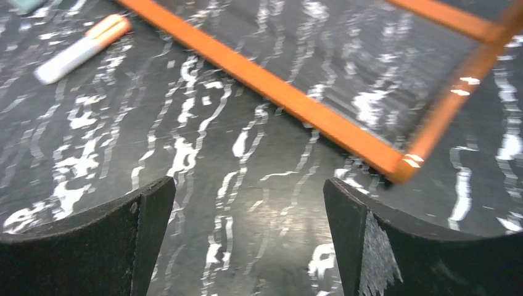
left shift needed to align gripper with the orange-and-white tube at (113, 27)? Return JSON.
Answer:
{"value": true}
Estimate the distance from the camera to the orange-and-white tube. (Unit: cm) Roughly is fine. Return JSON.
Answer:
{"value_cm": 32}
